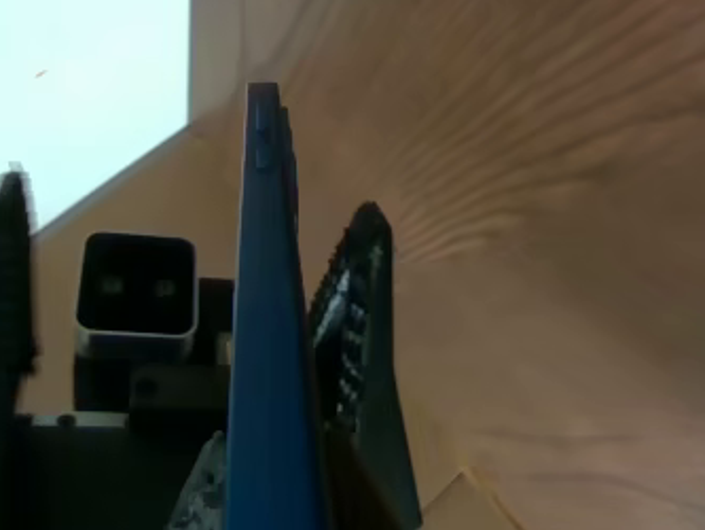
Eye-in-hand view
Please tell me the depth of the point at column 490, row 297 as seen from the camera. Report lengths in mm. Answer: 577 millimeters.
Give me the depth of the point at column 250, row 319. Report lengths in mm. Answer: 86 millimeters.
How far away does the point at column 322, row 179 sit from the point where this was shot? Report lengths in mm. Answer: 688 millimeters.
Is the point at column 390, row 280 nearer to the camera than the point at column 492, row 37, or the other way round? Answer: The point at column 390, row 280.
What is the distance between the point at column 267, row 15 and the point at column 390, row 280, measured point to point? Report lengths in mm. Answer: 453 millimeters.
